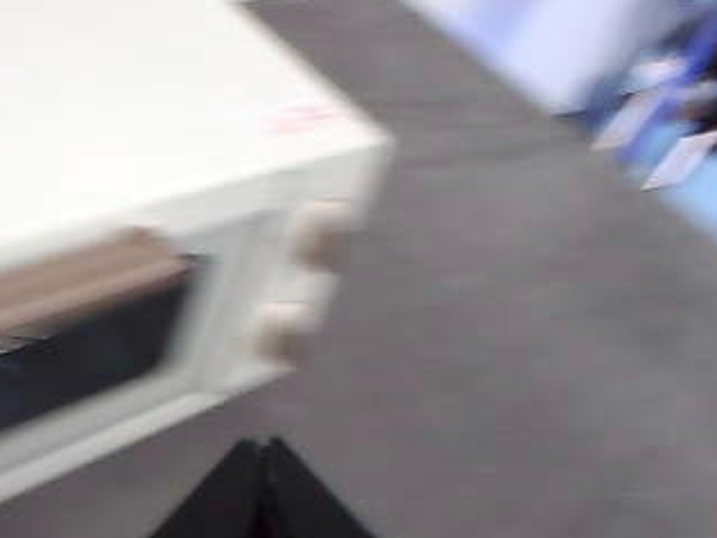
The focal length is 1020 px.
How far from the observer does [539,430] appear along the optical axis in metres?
0.710

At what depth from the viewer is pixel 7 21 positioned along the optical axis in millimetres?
474

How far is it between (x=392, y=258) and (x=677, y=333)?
0.799ft

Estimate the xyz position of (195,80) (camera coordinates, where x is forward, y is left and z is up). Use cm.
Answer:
(49.2, 7.9, 9.2)

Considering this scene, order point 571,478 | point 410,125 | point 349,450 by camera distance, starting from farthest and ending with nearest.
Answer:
point 410,125 > point 571,478 > point 349,450

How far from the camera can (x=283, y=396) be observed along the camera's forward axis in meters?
0.649

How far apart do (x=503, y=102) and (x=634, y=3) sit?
0.767 m

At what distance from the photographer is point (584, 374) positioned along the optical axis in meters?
0.773

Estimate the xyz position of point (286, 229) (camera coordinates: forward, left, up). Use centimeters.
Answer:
(50.7, 3.6, 2.0)

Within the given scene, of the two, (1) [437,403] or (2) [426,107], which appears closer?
(1) [437,403]

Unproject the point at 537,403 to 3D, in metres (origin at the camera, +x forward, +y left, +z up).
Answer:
(0.730, -0.123, -0.094)

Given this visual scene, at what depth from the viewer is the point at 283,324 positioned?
0.571 metres

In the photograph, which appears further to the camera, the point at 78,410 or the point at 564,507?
the point at 564,507

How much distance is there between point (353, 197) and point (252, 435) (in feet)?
0.563

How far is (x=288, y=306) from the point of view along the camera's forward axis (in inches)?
22.29

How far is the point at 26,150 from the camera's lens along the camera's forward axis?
410 millimetres

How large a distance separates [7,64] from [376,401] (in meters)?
0.334

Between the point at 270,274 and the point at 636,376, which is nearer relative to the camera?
the point at 270,274

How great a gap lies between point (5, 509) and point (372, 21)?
72.2cm

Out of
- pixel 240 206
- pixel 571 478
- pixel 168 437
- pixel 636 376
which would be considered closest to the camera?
pixel 240 206

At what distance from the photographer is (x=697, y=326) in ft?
2.859

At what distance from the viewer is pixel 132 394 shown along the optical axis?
0.525 m

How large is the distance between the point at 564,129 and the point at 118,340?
67.9 cm
